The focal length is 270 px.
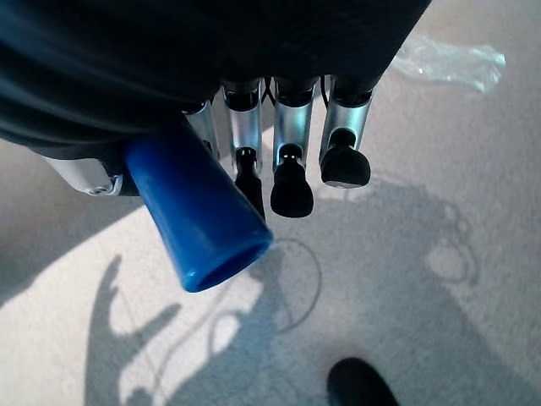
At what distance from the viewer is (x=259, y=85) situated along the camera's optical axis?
0.398 ft

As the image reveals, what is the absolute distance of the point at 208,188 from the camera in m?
0.079

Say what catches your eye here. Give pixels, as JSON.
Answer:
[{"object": "blue handle", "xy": [199, 220]}]

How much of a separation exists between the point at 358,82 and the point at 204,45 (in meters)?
0.060

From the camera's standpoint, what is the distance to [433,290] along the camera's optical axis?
347 millimetres

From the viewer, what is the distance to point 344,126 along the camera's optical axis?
0.125 metres

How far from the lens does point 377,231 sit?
0.370m

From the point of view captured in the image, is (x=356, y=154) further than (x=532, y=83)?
No

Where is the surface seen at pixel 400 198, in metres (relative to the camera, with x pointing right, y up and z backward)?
(0.202, 0.024, -0.377)

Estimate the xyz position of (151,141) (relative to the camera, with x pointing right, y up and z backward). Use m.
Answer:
(-0.034, 0.024, -0.086)

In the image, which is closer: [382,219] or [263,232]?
[263,232]

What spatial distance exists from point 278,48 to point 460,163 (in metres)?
0.430

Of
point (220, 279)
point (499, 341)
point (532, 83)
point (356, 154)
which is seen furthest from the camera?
point (532, 83)

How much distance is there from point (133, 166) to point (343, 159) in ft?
0.281

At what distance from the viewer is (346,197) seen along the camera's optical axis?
384 millimetres

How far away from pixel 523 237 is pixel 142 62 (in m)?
0.486

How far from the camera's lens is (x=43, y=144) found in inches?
3.11

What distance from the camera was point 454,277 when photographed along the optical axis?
13.69 inches
